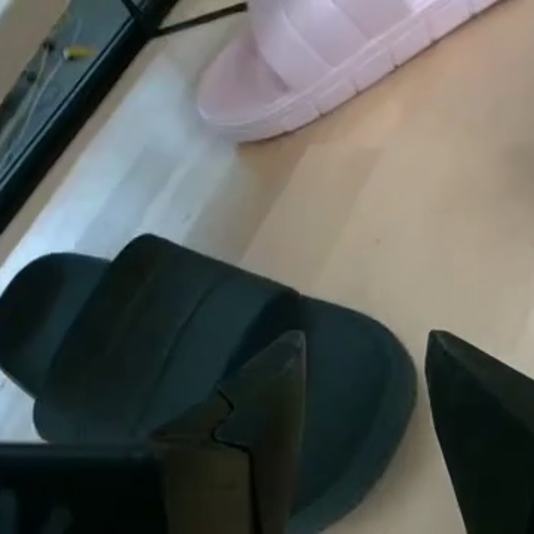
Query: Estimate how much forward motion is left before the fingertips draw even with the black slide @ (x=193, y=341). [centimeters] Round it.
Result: 5
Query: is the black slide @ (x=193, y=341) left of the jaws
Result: Yes
